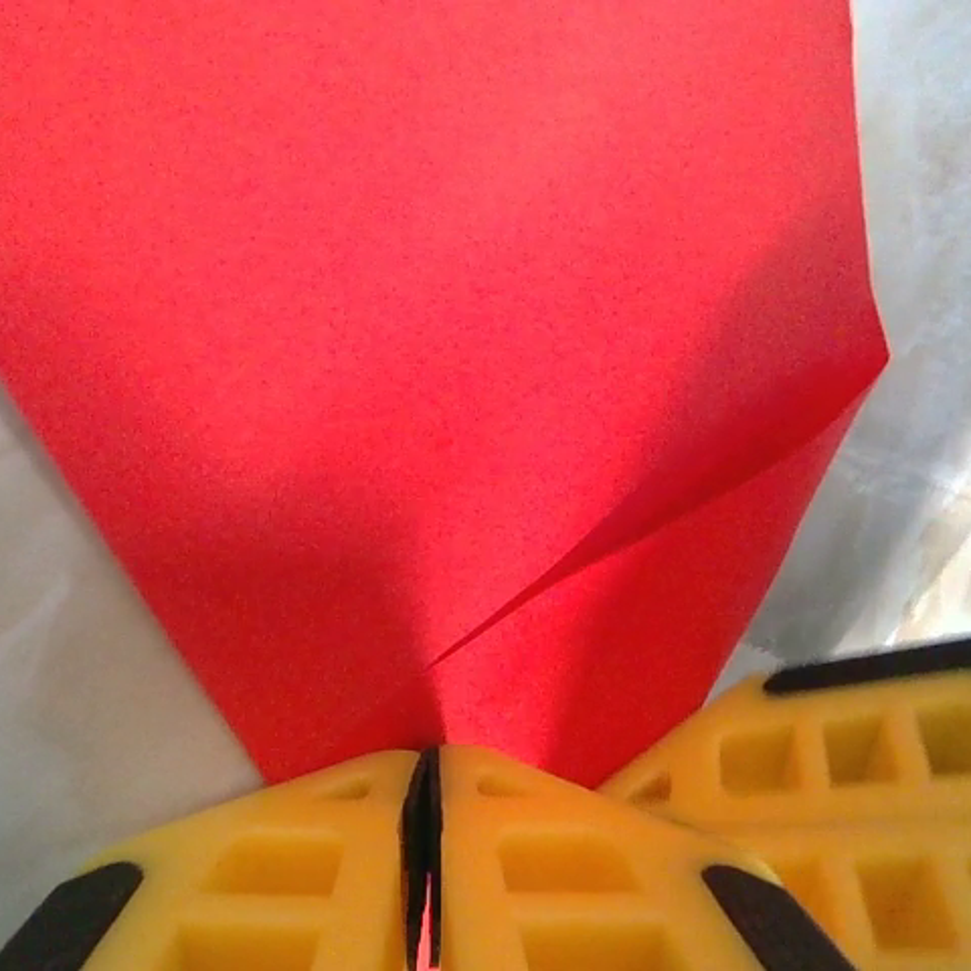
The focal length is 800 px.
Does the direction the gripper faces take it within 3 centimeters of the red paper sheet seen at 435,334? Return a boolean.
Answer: false
